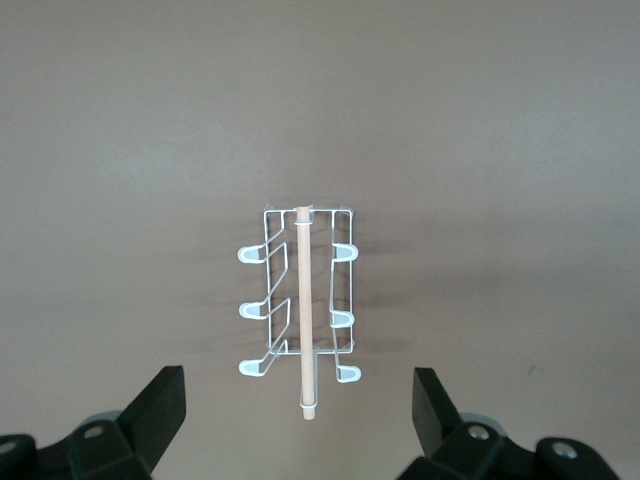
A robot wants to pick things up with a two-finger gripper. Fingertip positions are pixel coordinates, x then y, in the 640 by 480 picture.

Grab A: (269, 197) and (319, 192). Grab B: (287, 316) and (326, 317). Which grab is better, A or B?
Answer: B

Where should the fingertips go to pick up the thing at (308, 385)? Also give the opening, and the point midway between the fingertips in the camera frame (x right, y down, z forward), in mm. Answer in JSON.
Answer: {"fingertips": [[293, 310], [320, 309]], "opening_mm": 33, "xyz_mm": [-19, 79, 466]}

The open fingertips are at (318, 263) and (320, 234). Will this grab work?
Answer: No

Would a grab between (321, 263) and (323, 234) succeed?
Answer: No

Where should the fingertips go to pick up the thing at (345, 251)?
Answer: [[343, 266], [344, 232]]

